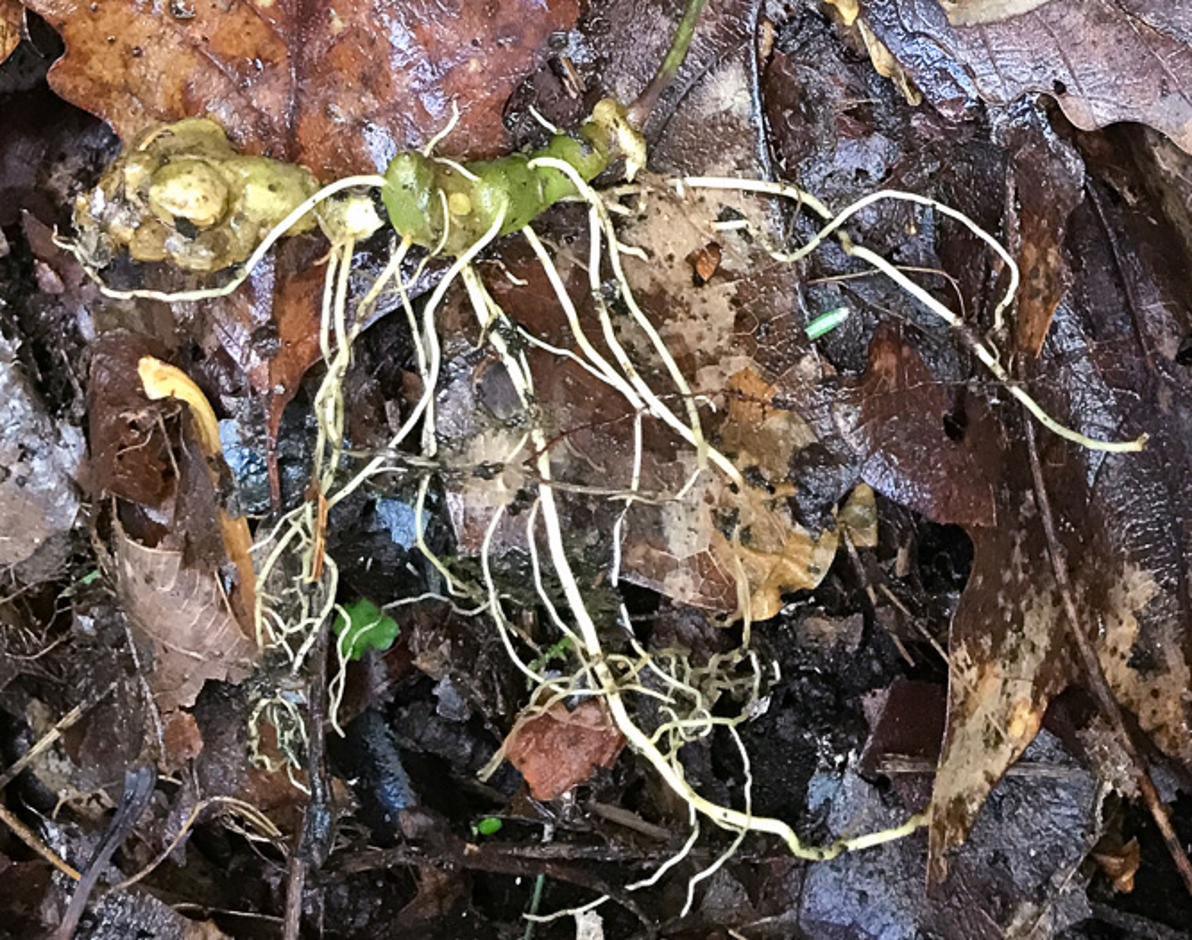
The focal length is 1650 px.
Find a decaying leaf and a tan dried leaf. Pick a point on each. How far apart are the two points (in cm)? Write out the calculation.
Decaying leaf: at (736, 520), depth ≈ 27.1 cm
Tan dried leaf: at (179, 622), depth ≈ 27.6 cm
Offset in the image plane ≈ 9.5 cm
Depth offset = 27.6 - 27.1 = 0.5 cm
Total distance = sqrt(offset in the image plane^2 + depth offset^2) = sqrt(9.5^2 + 0.5^2) = 9.5 cm
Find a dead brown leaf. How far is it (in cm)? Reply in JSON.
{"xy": [919, 439], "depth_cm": 26.8}
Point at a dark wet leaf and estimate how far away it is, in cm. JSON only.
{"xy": [1038, 221], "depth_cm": 26.6}
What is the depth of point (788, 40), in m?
0.268
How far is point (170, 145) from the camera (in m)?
0.254
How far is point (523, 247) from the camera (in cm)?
26.7
